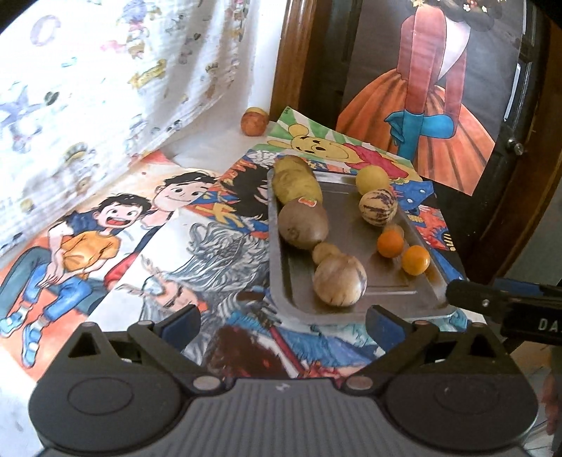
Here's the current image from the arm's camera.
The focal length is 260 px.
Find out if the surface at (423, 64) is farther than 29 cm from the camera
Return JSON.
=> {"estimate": true}
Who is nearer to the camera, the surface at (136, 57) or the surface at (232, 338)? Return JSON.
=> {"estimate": "surface at (232, 338)"}
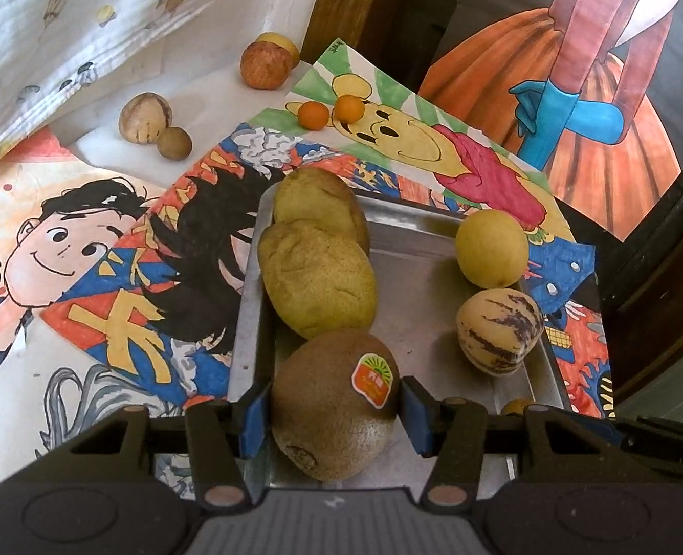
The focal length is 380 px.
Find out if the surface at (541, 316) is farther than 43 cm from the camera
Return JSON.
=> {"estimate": false}
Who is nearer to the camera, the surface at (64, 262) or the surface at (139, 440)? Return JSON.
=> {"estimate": "surface at (139, 440)"}
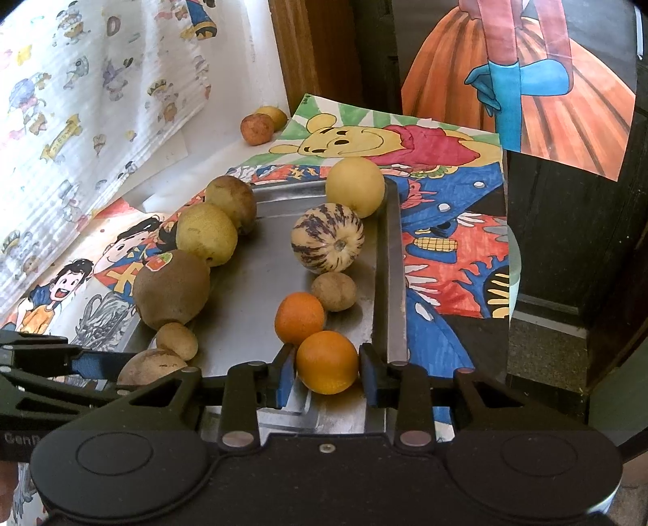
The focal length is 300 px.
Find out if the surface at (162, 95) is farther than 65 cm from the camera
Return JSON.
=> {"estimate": false}
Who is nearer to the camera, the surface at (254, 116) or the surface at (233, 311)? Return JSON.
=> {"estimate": "surface at (233, 311)"}
